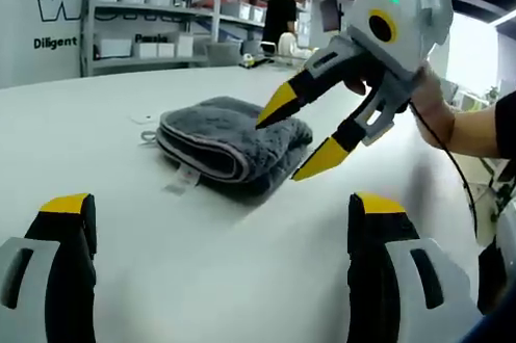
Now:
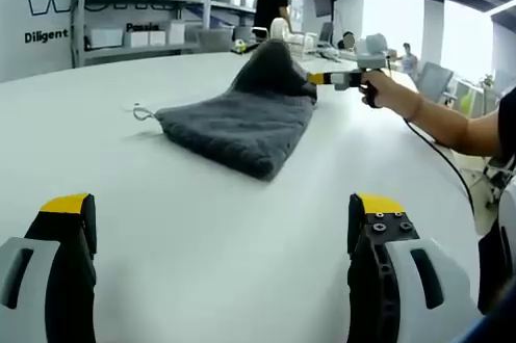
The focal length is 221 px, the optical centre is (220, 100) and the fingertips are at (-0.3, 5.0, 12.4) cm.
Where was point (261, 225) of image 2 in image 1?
[259, 231]
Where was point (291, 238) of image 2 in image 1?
[290, 243]
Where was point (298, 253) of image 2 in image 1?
[296, 257]
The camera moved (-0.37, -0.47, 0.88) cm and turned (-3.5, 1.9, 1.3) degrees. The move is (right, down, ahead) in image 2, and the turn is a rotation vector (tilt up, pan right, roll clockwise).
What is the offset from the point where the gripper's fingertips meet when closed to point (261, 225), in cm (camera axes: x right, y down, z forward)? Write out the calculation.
Match in image 1: (259, 231)
Lens distortion: too large to triangulate
Depth by eye ≈ 16.2 cm
Right of the camera ≈ 3.5 cm
Down from the camera ≈ 10.4 cm
Offset = (right, down, depth) - fingertips = (3.5, 10.4, 16.2) - (-0.3, 5.0, 12.4) = (3.8, 5.4, 3.8) cm
Would closing now pinch that exact spot? no
